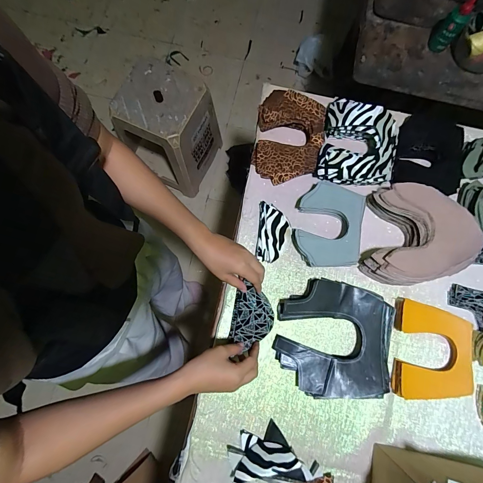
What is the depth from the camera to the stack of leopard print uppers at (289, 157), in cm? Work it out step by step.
Edges: (280, 89), (280, 184)
True size parallel to the image plane ~ 19.2 cm
Apparent size = 184 - 89 = 95 px
Focal length ~ 280 px
Depth = focal length * true size / apparent size = 280 * 19.2 / 95 = 56.6 cm
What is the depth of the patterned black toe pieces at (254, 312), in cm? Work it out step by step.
Edges: (255, 289), (243, 352)
True size parallel to the image plane ~ 11.0 cm
Apparent size = sqrt((255 - 243)**2 + (352 - 289)**2) = 64 px
Depth = focal length * true size / apparent size = 280 * 11.0 / 64 = 48.1 cm
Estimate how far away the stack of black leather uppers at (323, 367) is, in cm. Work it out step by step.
Edges: (274, 340), (390, 340)
True size parallel to the image plane ~ 20.2 cm
Apparent size = 390 - 274 = 116 px
Depth = focal length * true size / apparent size = 280 * 20.2 / 116 = 48.8 cm
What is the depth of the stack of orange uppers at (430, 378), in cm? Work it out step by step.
Edges: (415, 300), (415, 400)
True size parallel to the image plane ~ 17.4 cm
Apparent size = 400 - 300 = 100 px
Depth = focal length * true size / apparent size = 280 * 17.4 / 100 = 48.7 cm
